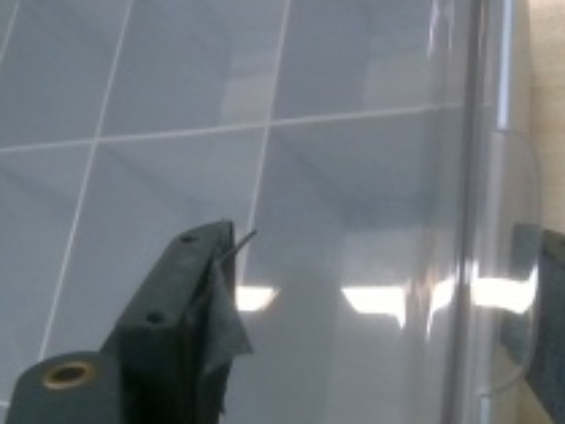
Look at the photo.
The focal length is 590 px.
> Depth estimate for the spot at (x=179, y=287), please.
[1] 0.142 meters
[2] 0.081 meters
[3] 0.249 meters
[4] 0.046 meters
[2]
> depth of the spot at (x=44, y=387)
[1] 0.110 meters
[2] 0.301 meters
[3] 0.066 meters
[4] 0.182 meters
[3]
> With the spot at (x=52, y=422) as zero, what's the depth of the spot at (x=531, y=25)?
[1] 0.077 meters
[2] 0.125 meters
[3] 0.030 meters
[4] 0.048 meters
[2]
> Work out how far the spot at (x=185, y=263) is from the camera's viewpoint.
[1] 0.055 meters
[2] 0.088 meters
[2]
